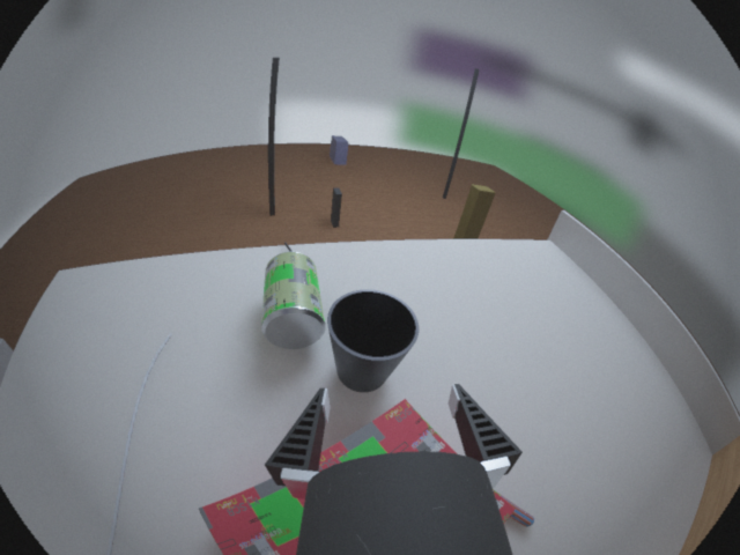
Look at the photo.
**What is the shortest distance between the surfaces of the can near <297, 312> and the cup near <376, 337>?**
2.0 cm

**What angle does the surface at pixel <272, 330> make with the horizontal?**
90°

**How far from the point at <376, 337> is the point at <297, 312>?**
9.8 cm

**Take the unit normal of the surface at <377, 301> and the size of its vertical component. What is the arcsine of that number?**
8°

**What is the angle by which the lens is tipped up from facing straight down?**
51°

